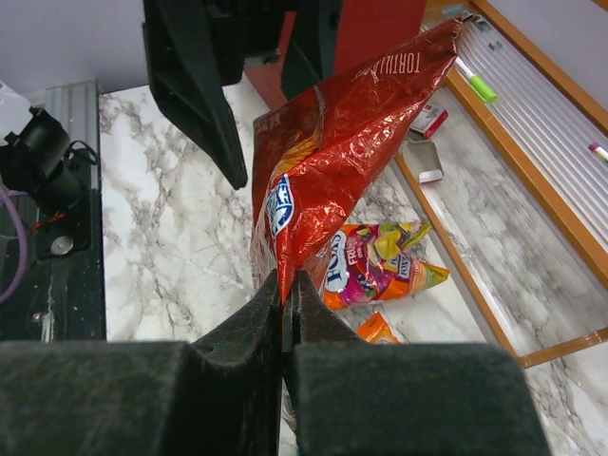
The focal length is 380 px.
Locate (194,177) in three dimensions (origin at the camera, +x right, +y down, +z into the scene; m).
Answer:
(-0.174, -0.082, 0.584)

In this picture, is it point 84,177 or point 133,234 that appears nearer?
point 133,234

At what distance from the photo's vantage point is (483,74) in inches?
18.25

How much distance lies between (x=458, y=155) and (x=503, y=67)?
155 mm

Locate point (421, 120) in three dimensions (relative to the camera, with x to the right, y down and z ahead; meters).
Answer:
(0.188, -0.178, 0.606)

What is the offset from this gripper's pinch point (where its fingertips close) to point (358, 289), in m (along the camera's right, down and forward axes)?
(0.069, 0.051, 0.289)

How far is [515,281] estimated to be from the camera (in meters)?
0.479

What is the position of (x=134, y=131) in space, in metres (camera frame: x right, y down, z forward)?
(-0.296, -0.170, 0.643)

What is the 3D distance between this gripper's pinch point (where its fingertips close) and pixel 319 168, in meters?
0.048

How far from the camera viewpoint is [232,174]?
209 millimetres

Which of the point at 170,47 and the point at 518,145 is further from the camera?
the point at 518,145

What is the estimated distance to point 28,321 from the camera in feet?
1.509

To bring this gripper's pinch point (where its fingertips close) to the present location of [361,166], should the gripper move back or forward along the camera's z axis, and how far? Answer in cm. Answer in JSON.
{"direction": "back", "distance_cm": 2.7}

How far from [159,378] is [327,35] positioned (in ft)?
0.721

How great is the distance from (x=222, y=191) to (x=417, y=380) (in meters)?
0.557

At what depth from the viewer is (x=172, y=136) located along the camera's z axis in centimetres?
63.4

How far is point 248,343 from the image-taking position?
77 millimetres

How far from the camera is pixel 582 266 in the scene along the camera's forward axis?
1.594 ft

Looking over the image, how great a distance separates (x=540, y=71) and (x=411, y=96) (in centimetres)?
45.3

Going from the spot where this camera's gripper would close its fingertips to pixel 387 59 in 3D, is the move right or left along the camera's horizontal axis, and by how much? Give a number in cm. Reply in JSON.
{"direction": "right", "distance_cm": 3.6}

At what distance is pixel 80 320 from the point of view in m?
0.462

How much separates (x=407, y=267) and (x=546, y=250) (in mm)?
222

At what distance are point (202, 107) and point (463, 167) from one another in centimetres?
49.2

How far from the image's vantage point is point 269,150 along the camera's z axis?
0.572ft

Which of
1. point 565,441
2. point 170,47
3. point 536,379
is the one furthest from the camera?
point 536,379

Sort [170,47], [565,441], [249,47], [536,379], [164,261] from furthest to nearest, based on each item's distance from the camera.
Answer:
1. [164,261]
2. [536,379]
3. [565,441]
4. [249,47]
5. [170,47]

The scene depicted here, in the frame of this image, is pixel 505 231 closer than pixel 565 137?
No
